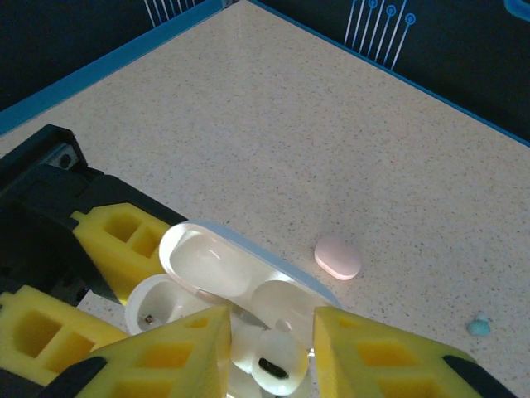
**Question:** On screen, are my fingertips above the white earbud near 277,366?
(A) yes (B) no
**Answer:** A

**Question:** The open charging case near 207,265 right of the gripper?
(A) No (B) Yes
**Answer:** A

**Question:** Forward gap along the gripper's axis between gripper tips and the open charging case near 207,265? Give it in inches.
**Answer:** 0.4 in

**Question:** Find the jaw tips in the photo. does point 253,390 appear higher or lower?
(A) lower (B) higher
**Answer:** A

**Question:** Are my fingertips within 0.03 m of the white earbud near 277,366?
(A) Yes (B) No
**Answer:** A

